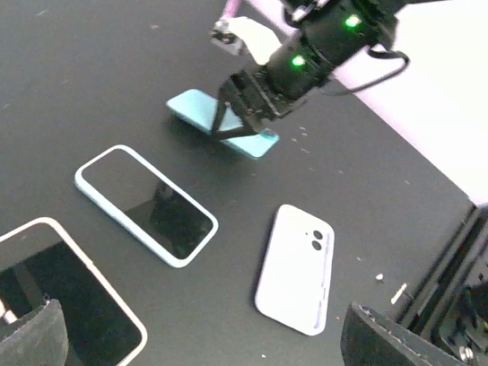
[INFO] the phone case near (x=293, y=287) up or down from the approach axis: down
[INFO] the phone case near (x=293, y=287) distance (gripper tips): 12.2 inches
